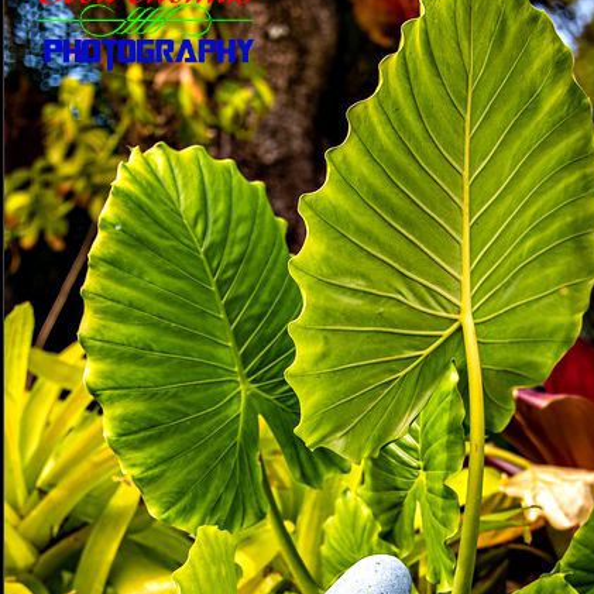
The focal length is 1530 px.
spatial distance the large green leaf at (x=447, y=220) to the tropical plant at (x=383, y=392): 0.17 m
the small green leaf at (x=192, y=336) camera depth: 1.40 m
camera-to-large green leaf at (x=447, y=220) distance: 1.31 m
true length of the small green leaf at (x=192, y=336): 0.34 m
